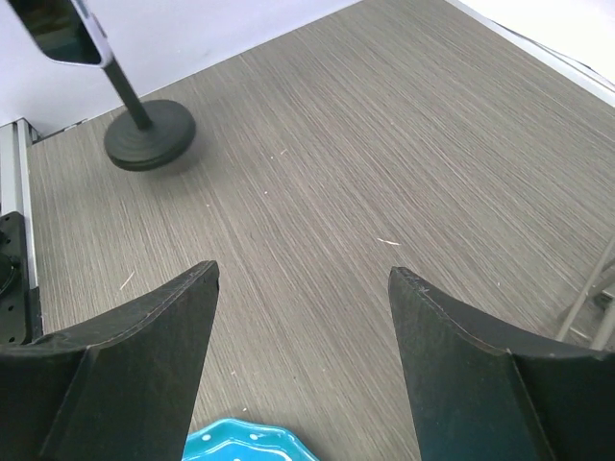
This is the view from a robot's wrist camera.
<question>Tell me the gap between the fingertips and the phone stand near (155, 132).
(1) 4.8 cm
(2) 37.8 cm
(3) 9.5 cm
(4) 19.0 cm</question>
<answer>2</answer>
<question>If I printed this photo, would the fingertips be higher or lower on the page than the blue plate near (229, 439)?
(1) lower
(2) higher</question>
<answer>2</answer>
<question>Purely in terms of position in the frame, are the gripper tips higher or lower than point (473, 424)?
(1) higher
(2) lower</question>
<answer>1</answer>
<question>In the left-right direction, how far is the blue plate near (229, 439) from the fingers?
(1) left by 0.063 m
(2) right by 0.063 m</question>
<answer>1</answer>
